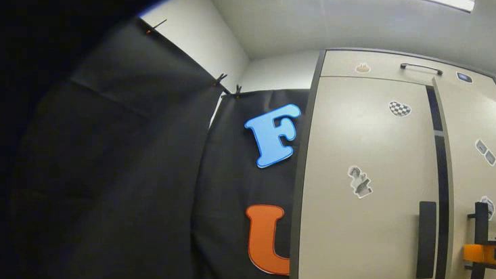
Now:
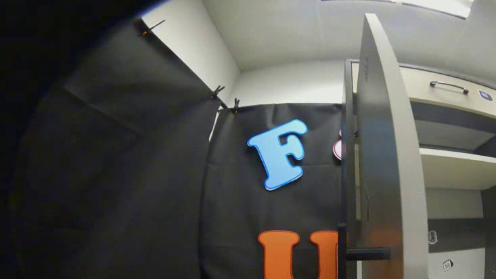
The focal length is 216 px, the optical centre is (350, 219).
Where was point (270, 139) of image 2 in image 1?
[265, 121]
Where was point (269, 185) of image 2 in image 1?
[261, 163]
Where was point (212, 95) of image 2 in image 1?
[215, 83]
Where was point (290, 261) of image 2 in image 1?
[273, 234]
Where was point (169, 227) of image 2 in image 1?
[166, 199]
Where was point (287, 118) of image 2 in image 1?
[283, 102]
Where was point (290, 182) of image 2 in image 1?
[280, 161]
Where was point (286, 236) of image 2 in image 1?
[272, 211]
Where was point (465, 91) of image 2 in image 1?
[440, 72]
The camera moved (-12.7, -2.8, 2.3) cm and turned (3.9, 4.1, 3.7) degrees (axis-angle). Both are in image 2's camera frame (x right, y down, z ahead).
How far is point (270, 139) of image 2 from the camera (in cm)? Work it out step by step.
In image 1: (265, 121)
Lens distortion: too large to triangulate
Depth ≈ 78.0 cm
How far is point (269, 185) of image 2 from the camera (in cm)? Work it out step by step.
In image 1: (261, 163)
Lens distortion: too large to triangulate
Depth ≈ 75.1 cm
